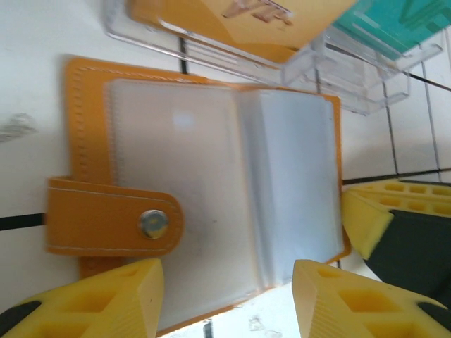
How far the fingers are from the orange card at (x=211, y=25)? About 10.2 cm.
